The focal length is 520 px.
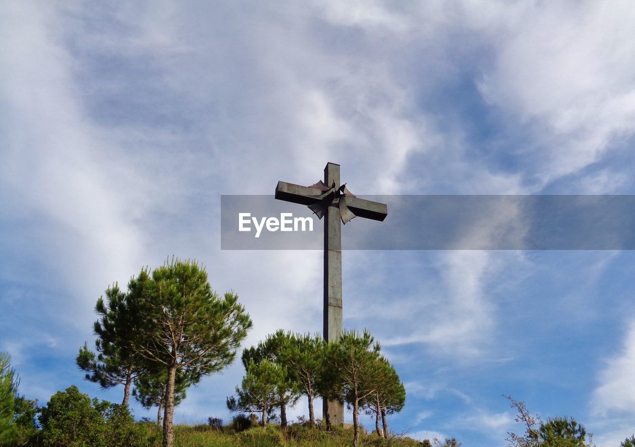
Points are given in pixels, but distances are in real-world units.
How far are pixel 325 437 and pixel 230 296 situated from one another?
664cm

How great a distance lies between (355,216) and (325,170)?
2676 mm

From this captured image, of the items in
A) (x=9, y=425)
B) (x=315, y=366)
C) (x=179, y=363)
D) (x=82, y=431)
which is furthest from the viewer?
(x=315, y=366)

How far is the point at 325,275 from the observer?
904 inches

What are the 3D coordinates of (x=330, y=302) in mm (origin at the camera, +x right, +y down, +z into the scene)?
(577, 3438, 22471)

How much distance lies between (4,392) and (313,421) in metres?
13.3

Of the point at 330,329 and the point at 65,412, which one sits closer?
the point at 65,412

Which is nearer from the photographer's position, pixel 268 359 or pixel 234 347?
pixel 234 347

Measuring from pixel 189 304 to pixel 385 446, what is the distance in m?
9.53

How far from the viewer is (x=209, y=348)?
20.3 meters

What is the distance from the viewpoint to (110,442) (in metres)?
15.7

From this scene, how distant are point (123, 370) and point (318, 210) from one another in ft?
40.7

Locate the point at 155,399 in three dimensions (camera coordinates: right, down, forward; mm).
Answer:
(-8810, 9553, 28246)

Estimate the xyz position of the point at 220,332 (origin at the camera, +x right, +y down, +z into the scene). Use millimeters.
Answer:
(-3769, 4258, 20205)

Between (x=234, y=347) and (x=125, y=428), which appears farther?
(x=234, y=347)

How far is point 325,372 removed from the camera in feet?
71.6

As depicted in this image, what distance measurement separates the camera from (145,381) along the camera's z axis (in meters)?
27.4

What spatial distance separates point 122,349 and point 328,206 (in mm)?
10989

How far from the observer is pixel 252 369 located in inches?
909

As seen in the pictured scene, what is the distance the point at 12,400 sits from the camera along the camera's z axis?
12935 millimetres

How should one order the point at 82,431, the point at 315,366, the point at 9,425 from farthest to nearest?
the point at 315,366
the point at 82,431
the point at 9,425

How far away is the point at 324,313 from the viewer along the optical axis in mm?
22899

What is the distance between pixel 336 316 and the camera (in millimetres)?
22483
